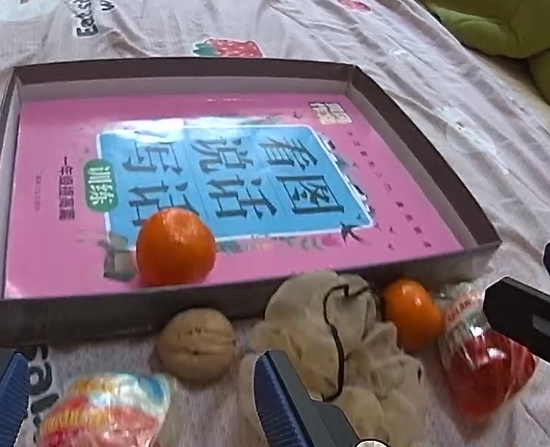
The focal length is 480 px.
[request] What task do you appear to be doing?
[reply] Sorting small items into or out of a box
[request] distance the tray near (x=0, y=201) and the spot at (x=308, y=280)
(in cm) No need to be exact.
[reply] 18 centimetres
[request] how far is the spot at (x=112, y=126) from the spot at (x=252, y=28) in real life
(in cm) No need to be exact.
[reply] 25 centimetres
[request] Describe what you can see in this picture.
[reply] A shallow dark-rimmed box holding a pink and blue book with Chinese writing and an orange fruit sits on a patterned cloth, with a walnut, a beige mesh bath puff, another small orange fruit and two shiny wrapped packages in front of it, and parts of a gripper at the edges.
